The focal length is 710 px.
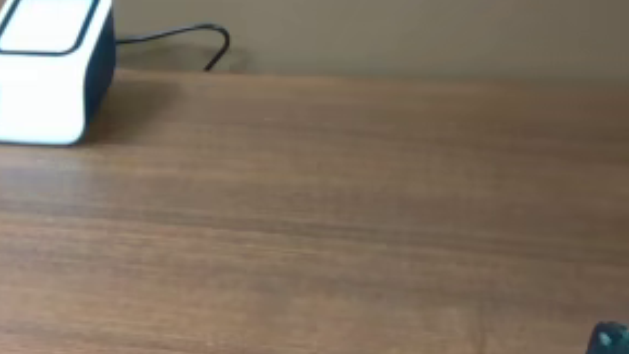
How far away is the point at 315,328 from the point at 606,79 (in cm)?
39.0

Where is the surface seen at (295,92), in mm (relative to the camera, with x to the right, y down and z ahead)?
(-17, -71, 591)

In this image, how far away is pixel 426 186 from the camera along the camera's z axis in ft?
1.564

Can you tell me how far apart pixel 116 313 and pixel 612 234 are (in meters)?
0.288

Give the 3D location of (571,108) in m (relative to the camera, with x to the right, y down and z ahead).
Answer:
(0.200, -0.056, 0.579)

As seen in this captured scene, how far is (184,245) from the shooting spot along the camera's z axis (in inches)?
16.33

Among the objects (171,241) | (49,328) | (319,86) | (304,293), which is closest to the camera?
(49,328)

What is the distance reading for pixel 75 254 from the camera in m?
0.402

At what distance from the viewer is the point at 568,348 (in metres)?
0.362

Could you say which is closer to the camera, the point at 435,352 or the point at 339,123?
the point at 435,352

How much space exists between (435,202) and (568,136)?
142 mm

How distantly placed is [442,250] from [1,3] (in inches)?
17.78

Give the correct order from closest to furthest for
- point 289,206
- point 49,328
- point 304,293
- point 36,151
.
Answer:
point 49,328, point 304,293, point 289,206, point 36,151

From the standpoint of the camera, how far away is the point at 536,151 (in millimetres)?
520

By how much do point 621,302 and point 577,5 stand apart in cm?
28.9

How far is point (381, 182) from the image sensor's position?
0.480 metres

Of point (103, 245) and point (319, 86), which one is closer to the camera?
point (103, 245)

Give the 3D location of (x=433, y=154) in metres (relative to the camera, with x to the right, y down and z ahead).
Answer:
(0.082, -0.017, 0.513)

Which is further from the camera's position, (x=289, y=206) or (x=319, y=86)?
(x=319, y=86)

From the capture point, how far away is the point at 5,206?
0.439m

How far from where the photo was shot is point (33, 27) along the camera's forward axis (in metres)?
0.510

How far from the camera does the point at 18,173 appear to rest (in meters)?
0.471

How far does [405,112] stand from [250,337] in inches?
10.42
